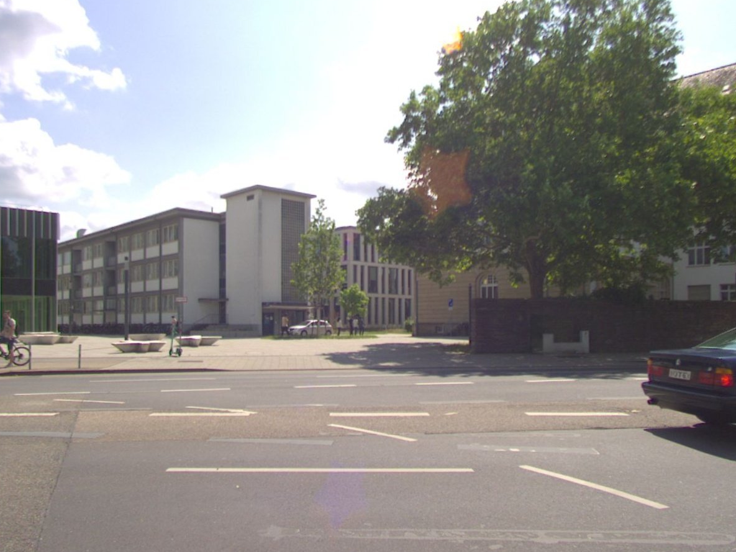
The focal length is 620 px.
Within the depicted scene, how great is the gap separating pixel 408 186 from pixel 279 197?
2687 centimetres

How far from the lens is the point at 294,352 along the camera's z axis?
95.0 ft

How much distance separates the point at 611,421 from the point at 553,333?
18984 millimetres

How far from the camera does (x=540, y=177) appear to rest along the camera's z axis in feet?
78.8

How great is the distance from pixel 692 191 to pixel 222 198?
43.1 metres

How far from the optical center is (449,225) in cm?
2766

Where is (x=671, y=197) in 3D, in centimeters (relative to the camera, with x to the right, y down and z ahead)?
(1045, -259, 2253)

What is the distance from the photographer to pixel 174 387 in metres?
14.3

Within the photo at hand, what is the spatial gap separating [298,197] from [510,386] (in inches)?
1772

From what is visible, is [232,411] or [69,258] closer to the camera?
[232,411]

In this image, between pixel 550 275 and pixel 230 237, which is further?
pixel 230 237

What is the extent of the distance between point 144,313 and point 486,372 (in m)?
48.1

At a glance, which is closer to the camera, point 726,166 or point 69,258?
point 726,166

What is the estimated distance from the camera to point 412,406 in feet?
33.3

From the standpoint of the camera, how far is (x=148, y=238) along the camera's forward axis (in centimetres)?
6140

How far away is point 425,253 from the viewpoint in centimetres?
3210

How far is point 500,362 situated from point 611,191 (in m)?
7.13

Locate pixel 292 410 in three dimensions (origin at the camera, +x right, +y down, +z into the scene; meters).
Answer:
(-1.22, 2.10, 9.80)

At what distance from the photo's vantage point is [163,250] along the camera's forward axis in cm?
5812

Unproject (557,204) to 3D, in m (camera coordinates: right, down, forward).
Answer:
(6.78, -2.48, 23.11)

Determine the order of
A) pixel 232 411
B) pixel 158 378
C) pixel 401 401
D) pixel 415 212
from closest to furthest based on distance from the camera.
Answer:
pixel 232 411
pixel 401 401
pixel 158 378
pixel 415 212

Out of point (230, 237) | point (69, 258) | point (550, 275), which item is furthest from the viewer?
point (69, 258)

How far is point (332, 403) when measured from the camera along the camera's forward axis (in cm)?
1063
